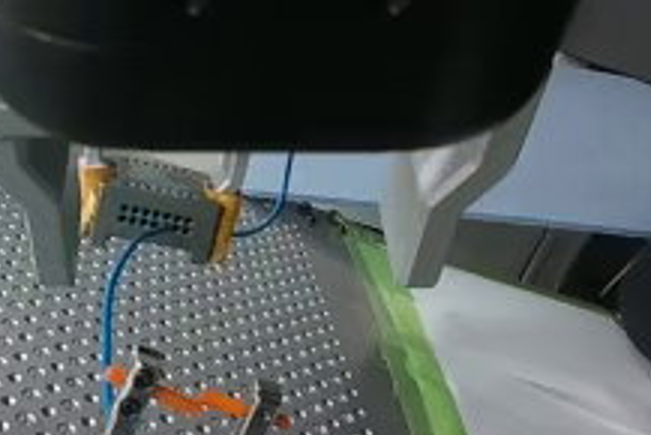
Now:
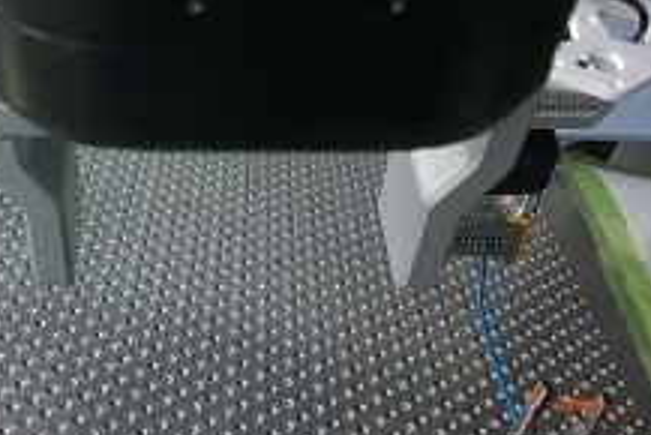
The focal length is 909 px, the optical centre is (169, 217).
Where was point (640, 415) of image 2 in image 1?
out of view
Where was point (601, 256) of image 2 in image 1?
[379, 330]
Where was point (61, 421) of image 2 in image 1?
out of view
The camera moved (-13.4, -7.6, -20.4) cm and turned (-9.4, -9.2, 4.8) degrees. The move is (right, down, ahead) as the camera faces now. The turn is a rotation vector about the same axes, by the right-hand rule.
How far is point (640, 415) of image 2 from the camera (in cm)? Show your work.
In image 1: out of view, so can't triangulate
Estimated depth ≈ 64.5 cm
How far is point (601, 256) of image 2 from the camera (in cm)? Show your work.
In image 1: (379, 330)
Lens distortion: small
Without the rotation = (379, 330) rotated by (9.4, 9.2, -4.8) degrees = (542, 157)
Shift in y = 157 - 256 = -99 px
Pixels from centre = 157 - 217 = -60 px
Depth = (focal length * move down - pixels from centre * move ahead) / shift = (909 * (-7.6) - (-60) * (-20.4)) / (-99) = (-6908.4 - 1224) / (-99) = -8132.4 / (-99) = 82.1 cm
